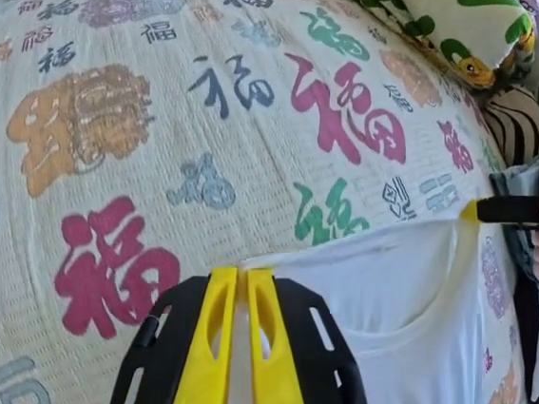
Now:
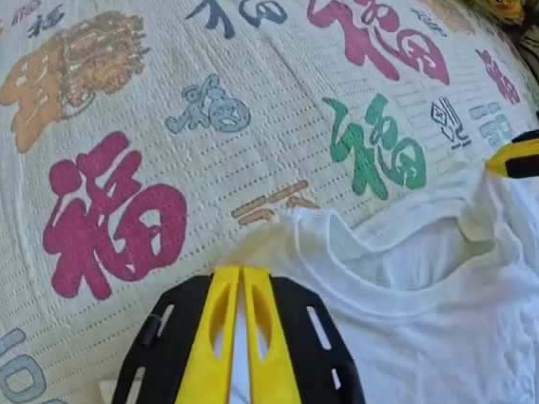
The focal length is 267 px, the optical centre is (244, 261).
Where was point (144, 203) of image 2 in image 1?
[145, 263]
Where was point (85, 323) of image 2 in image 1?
[91, 356]
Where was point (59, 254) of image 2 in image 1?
[70, 298]
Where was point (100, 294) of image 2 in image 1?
[106, 334]
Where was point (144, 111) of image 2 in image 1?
[148, 181]
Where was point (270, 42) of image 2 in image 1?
[257, 125]
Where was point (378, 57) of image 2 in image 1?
[346, 141]
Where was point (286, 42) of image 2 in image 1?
[270, 126]
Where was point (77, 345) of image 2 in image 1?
[83, 374]
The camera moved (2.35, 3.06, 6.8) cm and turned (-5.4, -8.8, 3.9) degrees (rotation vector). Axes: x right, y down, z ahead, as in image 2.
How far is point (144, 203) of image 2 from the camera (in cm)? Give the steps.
Same point in image 1: (145, 263)
Lens distortion: too large to triangulate
Depth by eye ~ 21.4 cm
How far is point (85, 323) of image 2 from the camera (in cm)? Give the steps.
Same point in image 1: (91, 356)
Lens distortion: too large to triangulate
Depth by eye ~ 20.1 cm
